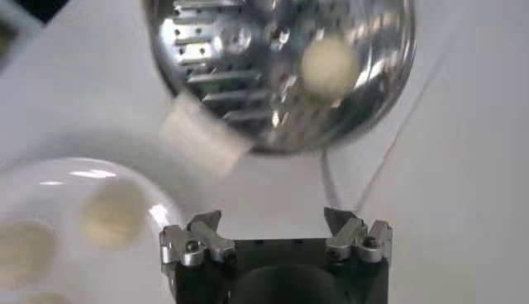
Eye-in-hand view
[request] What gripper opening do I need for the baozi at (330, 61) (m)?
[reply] ~0.068 m
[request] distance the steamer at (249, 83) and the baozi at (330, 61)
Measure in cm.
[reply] ~9.7 cm
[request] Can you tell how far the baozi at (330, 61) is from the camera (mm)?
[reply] ~314 mm
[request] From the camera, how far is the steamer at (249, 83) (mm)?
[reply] ~324 mm
